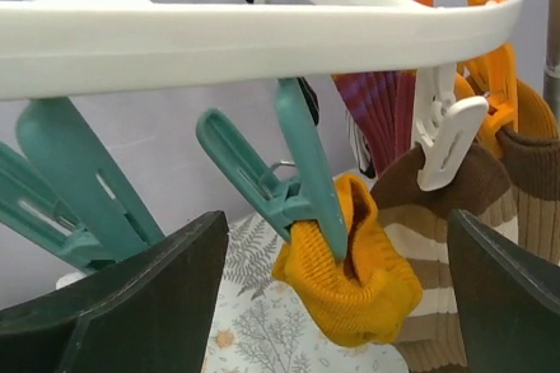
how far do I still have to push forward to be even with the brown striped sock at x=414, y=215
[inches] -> 1.5 inches
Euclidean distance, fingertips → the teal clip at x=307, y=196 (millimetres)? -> 17 millimetres
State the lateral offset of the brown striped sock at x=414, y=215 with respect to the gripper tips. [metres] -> 0.033 metres to the right
